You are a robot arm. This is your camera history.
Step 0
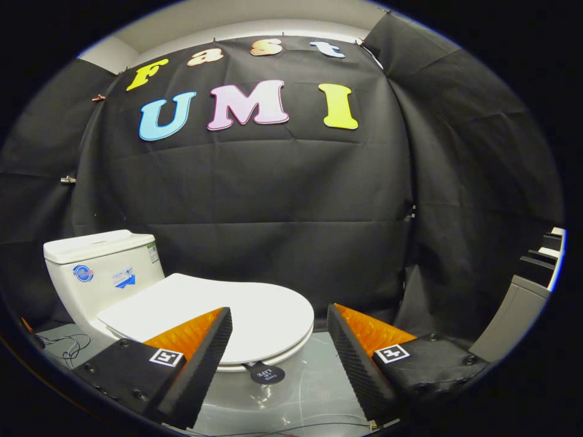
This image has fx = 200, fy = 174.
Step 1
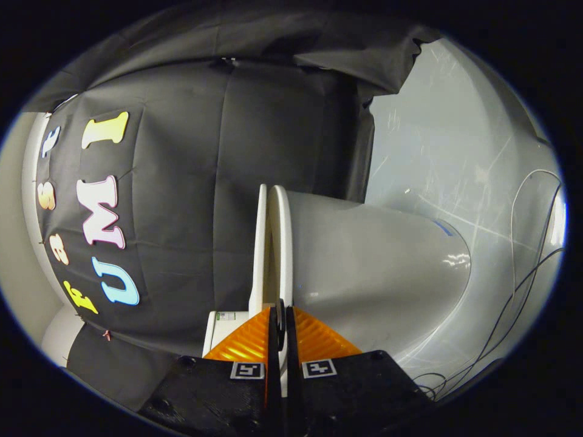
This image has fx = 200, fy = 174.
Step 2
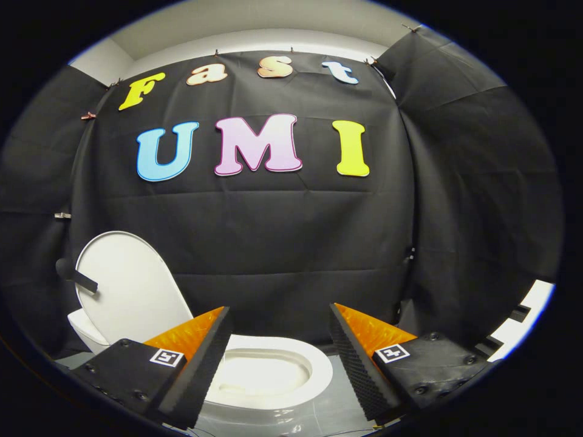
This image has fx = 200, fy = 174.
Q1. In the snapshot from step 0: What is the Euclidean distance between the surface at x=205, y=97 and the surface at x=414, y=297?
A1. 145.8 cm

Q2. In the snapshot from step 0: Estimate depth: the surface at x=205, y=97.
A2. 72.0 cm

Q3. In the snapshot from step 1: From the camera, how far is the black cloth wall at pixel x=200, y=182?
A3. 64.1 cm

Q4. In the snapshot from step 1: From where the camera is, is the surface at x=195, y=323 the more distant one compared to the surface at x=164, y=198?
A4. yes

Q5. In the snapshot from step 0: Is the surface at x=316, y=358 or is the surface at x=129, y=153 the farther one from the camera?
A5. the surface at x=129, y=153

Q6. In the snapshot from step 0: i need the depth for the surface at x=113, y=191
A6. 68.5 cm

